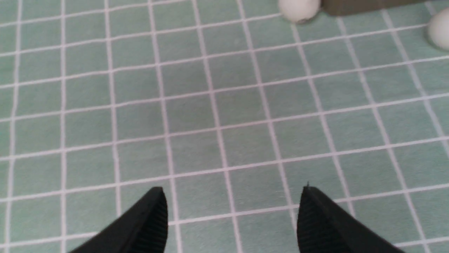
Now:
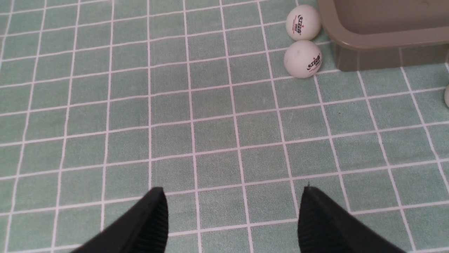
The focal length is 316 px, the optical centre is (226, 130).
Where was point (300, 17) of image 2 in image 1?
out of view
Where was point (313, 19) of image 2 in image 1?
out of view
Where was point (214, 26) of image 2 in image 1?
out of view
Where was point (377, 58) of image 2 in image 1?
out of view
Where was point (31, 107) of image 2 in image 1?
out of view
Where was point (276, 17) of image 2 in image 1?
out of view
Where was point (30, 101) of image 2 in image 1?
out of view
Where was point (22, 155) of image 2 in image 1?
out of view
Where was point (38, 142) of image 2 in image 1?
out of view
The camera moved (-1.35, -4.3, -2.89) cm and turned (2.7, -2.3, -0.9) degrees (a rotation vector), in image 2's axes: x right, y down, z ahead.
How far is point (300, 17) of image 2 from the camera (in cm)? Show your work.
Same point in image 1: out of view, so can't triangulate
Depth by eye ≈ 34.6 cm
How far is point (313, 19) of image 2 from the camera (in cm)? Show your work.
Same point in image 1: out of view, so can't triangulate
Depth by eye ≈ 34.7 cm
